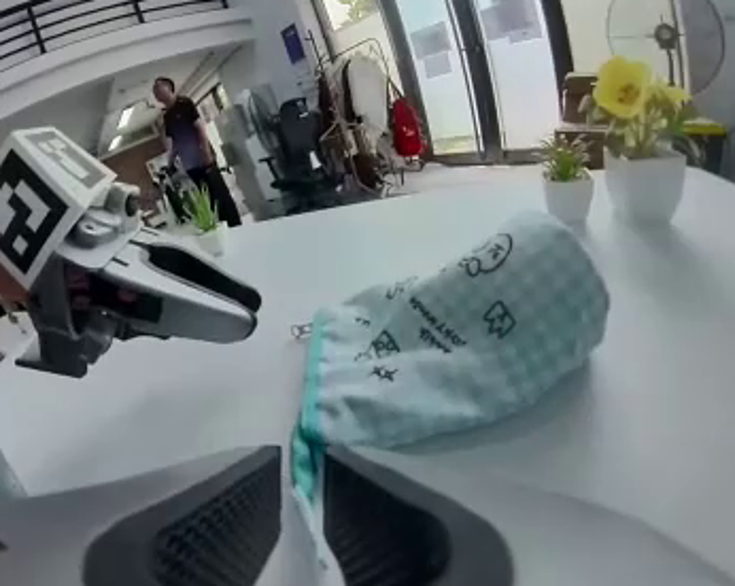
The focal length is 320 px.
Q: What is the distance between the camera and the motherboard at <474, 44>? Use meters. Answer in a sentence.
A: This photo doesn't show any motherboard.
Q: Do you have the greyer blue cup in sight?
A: nope
Q: Locate the pouch with one point.
A: <462, 323>
